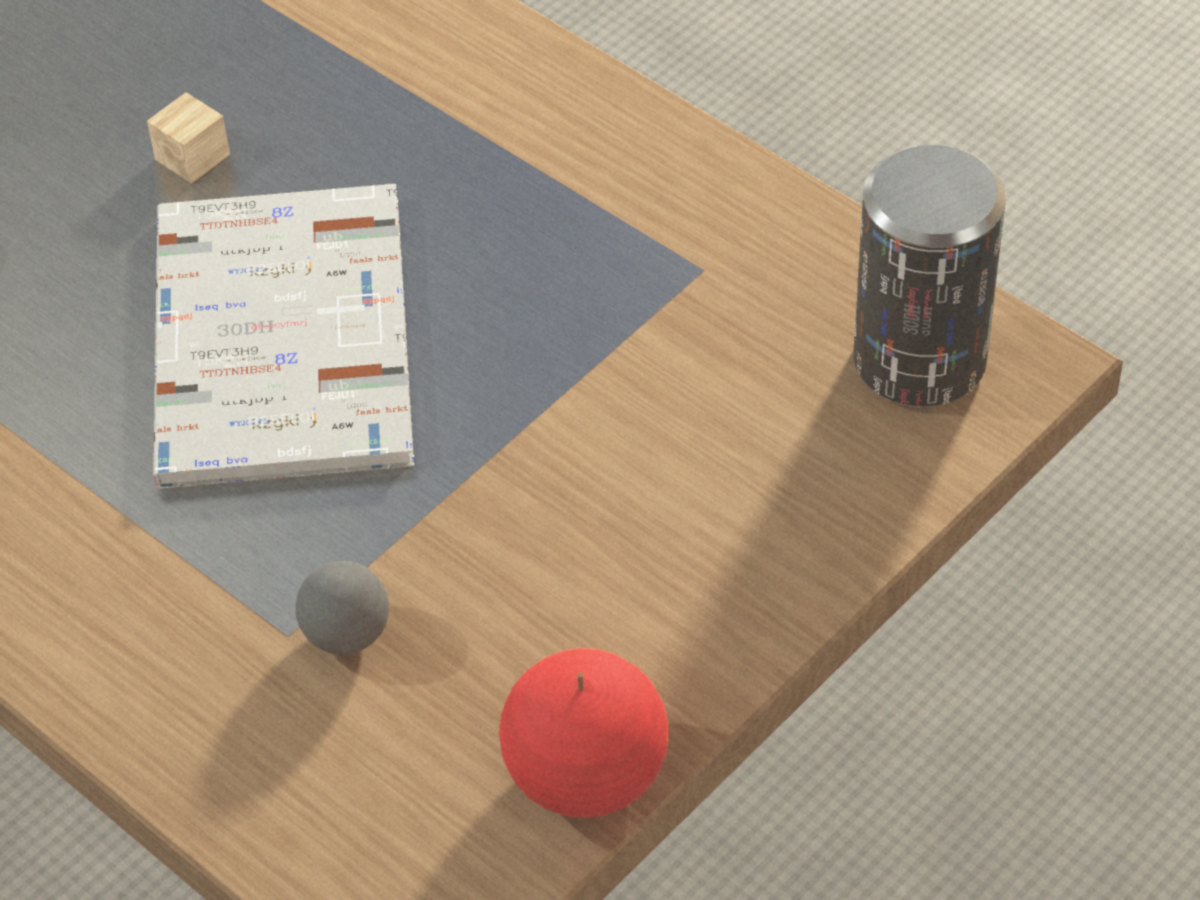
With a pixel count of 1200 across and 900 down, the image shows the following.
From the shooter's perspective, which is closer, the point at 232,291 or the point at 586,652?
the point at 586,652

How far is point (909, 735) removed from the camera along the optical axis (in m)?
2.159

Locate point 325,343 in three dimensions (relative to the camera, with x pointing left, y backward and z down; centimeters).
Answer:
(13.7, -140.0, -5.3)

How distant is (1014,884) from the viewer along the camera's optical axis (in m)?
2.073

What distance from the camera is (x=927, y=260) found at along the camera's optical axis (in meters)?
1.292

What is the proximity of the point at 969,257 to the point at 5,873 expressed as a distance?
1.096 m

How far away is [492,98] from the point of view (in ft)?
5.007

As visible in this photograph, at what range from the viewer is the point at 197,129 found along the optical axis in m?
1.477

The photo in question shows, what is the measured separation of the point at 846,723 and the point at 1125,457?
0.357 meters

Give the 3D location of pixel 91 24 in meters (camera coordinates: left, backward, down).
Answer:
(0.285, -1.574, -0.238)

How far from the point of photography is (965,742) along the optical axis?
215.4 cm

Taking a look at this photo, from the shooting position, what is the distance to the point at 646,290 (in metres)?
1.432

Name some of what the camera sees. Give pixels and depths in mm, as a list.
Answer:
- can (927,274): 1299 mm
- cube (188,137): 1473 mm

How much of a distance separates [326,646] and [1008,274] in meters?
1.306

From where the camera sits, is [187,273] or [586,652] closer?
[586,652]

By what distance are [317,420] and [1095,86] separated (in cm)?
141.4

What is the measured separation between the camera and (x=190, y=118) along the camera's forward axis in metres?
1.482

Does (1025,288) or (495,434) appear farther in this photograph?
(1025,288)
